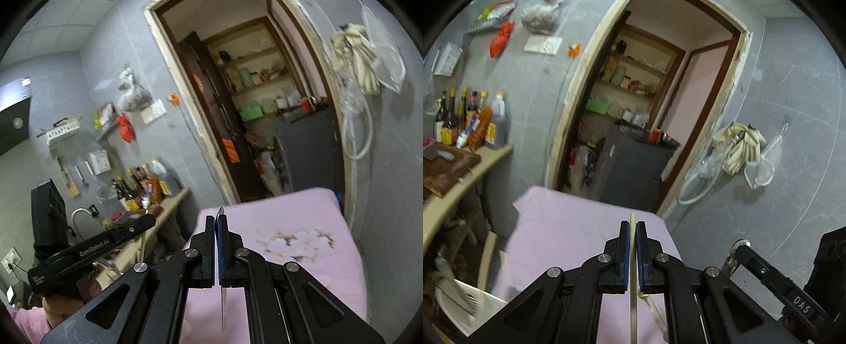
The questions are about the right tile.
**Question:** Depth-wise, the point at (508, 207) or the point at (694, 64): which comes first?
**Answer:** the point at (508, 207)

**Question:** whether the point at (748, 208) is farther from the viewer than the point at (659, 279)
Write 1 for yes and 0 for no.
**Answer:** 1

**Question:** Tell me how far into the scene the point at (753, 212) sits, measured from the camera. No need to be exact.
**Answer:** 553 millimeters

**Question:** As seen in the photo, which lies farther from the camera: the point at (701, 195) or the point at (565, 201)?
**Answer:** the point at (701, 195)

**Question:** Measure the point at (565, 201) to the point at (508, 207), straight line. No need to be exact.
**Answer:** 626 millimeters

